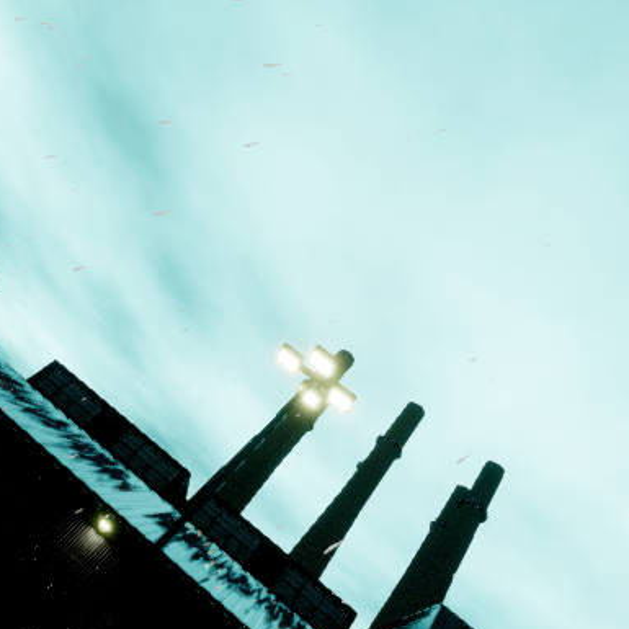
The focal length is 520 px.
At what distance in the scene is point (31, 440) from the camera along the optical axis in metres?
20.7

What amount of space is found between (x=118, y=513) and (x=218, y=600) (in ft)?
15.9

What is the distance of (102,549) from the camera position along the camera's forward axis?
2429cm

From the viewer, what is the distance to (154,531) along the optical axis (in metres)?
20.7

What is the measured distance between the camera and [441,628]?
1793 centimetres

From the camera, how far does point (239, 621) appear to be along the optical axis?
59.6 feet

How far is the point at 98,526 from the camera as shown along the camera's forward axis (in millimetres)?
24844

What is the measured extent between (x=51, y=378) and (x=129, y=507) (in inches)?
553

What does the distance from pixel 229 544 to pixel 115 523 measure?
20.9ft

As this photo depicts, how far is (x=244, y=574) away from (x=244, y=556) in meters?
4.09

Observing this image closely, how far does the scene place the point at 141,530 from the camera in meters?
19.8

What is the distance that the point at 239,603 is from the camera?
19864 millimetres

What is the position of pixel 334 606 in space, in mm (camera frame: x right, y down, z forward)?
(1123, 15820, 27320)

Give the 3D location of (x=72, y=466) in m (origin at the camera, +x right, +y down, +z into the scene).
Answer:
(-9.37, 6.06, 21.01)

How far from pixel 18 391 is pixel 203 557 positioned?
11.9 metres

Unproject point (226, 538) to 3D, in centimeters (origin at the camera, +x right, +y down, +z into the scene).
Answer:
(-472, 1236, 2845)

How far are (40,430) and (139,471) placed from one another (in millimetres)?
8607

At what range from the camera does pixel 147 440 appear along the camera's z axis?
3078cm
